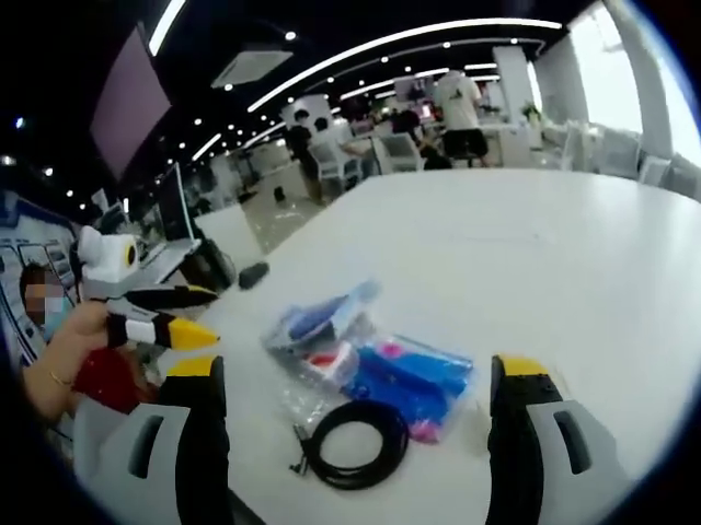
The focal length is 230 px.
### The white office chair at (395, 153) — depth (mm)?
2327 mm

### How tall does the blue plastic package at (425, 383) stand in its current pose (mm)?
41 mm

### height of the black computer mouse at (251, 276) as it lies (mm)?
28 mm

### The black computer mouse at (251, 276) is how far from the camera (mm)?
541 mm

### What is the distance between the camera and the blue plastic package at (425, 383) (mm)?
206 mm

